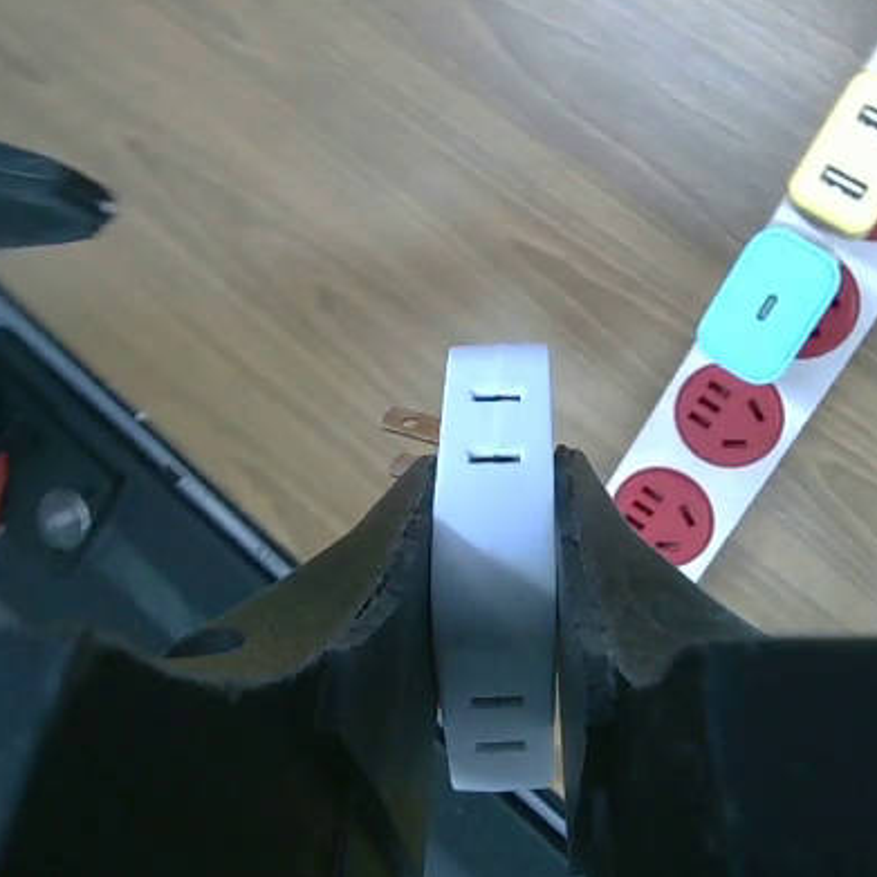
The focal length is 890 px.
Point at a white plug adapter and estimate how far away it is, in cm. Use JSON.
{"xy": [496, 552], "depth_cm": 11.8}
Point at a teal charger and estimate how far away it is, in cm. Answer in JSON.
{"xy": [772, 301], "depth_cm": 24.6}
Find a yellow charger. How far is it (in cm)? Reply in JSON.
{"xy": [864, 153], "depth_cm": 23.4}
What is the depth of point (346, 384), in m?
0.377
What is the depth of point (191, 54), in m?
0.377
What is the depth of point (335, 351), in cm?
37.7
